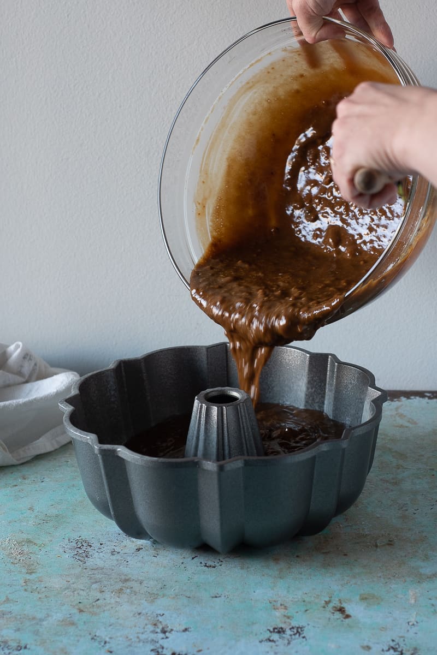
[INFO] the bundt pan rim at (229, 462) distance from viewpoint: 774 mm
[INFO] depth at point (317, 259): 909 mm
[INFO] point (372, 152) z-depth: 699 mm
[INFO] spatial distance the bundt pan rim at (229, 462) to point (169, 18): 523 mm
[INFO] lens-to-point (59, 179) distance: 1119 mm
